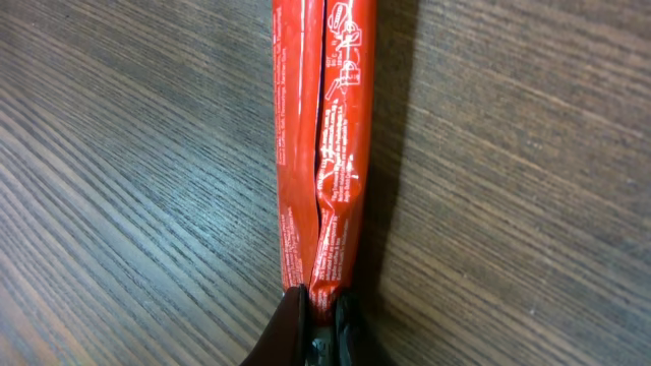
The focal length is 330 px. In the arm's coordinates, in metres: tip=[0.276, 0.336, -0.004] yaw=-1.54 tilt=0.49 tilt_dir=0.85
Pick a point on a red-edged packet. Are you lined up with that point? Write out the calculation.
Red-edged packet: pixel (323, 29)
Going straight down, the gripper lands at: (321, 303)
Offset right in the image: about 0.004 m
Offset up in the image: about 0.072 m
Image right, in the arm's axes = (cos(yaw), sin(yaw)) = (cos(-1.54), sin(-1.54)) = (0.031, -1.000)
Image up, in the arm's axes = (-sin(yaw), cos(yaw)) = (1.000, 0.031)
Move = offset right * image right + offset up * image up = 0.004 * (0.031, -1.000) + 0.072 * (1.000, 0.031) = (0.072, -0.002) m
Target = tip + move = (0.276, 0.336) + (0.072, -0.002) = (0.348, 0.334) m
Length of the move = sqrt(0.072^2 + (-0.002)^2) = 0.072 m
Lined up (within 0.02 m)? 0.072 >= 0.02, so no
